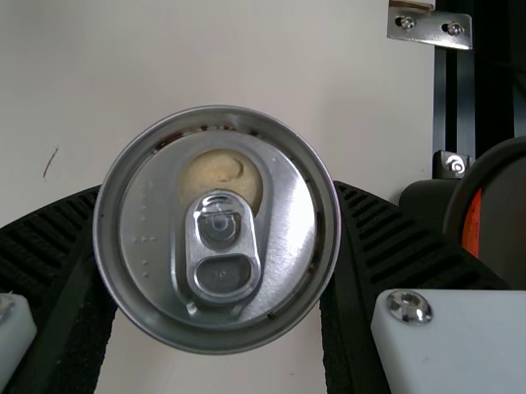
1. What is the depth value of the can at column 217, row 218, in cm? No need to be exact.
It's about 9 centimeters away.
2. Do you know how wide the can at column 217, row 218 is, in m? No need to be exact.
About 0.06 meters across.
